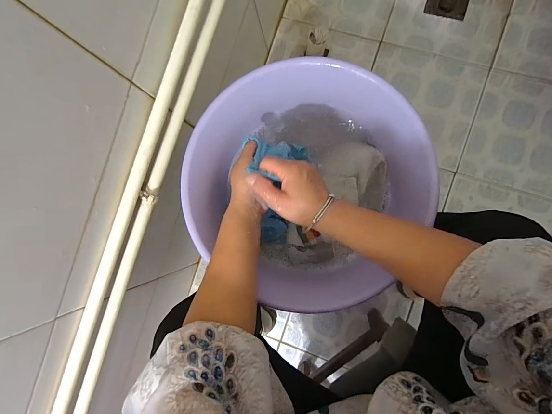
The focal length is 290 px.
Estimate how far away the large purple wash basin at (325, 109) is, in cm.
46.7
